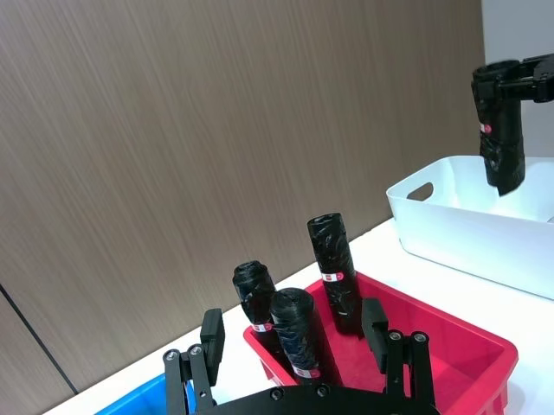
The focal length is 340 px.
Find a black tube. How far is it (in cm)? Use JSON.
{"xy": [299, 328], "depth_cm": 29.0}
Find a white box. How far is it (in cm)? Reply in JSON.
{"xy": [495, 238], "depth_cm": 43.3}
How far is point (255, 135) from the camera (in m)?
0.569
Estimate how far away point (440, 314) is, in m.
0.361
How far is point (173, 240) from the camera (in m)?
0.537
